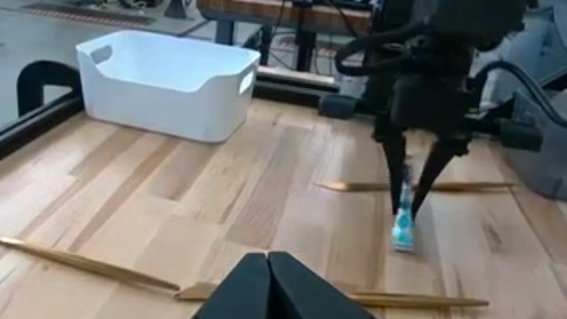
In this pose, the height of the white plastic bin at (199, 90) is 76 mm.
